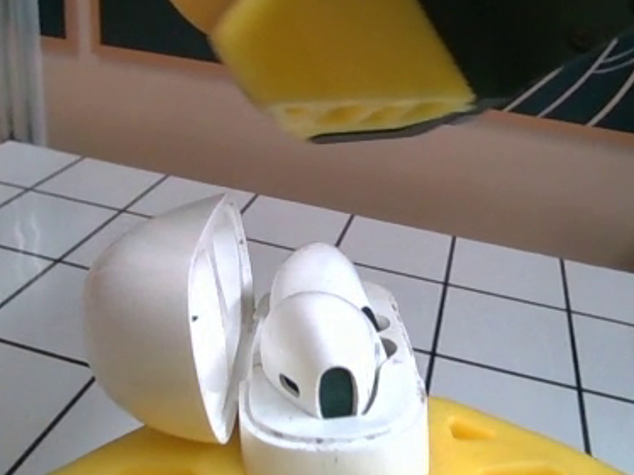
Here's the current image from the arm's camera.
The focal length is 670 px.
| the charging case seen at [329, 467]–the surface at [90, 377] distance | 39.1 cm. |
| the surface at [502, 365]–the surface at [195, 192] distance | 34.5 cm. |
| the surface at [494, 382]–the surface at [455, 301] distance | 9.6 cm. |
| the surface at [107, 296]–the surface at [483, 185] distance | 65.0 cm. |
